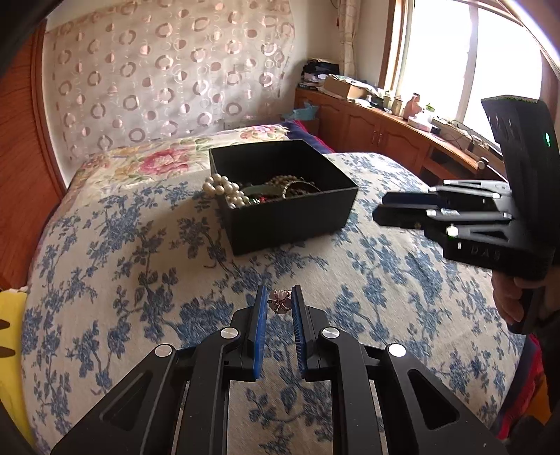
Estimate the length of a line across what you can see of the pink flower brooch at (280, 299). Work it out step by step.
True size ≈ 1.4 cm
Edge pixels: (280, 289), (280, 314)
Apparent size = 314 − 289 = 25 px
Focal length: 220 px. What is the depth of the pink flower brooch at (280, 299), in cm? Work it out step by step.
Distance from the camera = focal length × true size ÷ apparent size = 220 × 1.4 ÷ 25 = 12.3 cm
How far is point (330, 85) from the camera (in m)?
1.489
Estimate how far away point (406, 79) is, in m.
1.270
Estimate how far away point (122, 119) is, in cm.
128.6
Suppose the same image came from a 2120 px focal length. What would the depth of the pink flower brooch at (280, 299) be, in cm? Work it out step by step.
Distance from the camera = focal length × true size ÷ apparent size = 2120 × 1.4 ÷ 25 = 118.7 cm
